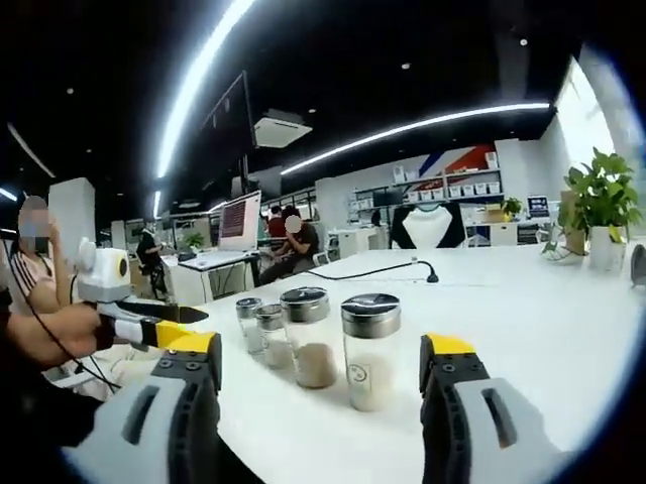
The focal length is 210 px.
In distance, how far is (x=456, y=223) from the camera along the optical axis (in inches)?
40.23

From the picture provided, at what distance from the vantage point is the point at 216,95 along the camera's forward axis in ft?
6.397

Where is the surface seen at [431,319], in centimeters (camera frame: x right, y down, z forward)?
(20.3, 14.3, 33.2)

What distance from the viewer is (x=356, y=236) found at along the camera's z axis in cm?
344.6

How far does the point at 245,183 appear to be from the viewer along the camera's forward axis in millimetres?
905

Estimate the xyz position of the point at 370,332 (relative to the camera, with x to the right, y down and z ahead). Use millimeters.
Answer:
(40, 72, 153)

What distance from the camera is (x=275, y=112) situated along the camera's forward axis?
260.7 cm

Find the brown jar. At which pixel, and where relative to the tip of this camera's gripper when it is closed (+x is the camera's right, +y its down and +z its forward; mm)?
(308,338), offset (-23, 45, 76)

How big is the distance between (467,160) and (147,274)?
6.871m

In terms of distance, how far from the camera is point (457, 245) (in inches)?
39.05

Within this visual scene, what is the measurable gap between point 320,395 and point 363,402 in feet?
0.191

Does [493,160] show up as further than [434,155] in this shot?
No

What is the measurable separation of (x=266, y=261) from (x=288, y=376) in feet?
6.991

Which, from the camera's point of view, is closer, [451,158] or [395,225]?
[395,225]

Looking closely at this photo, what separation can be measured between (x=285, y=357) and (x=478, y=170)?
16.860ft

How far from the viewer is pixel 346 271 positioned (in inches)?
31.83

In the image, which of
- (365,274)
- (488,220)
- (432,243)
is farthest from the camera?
(488,220)

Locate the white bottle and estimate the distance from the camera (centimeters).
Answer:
(370,351), 15.5 centimeters

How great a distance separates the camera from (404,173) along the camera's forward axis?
191.97 inches
